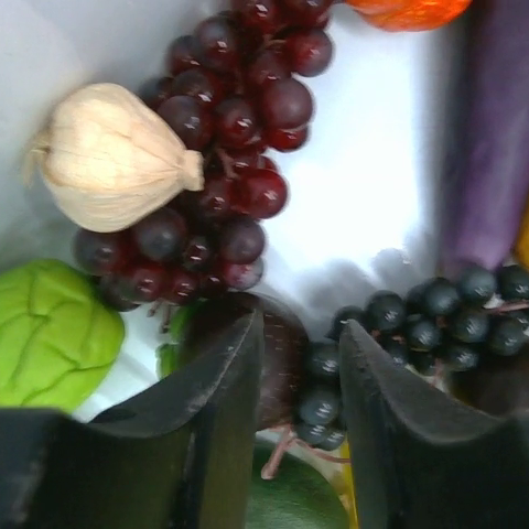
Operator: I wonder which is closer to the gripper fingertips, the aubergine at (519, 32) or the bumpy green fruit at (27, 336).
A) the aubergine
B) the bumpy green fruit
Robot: B
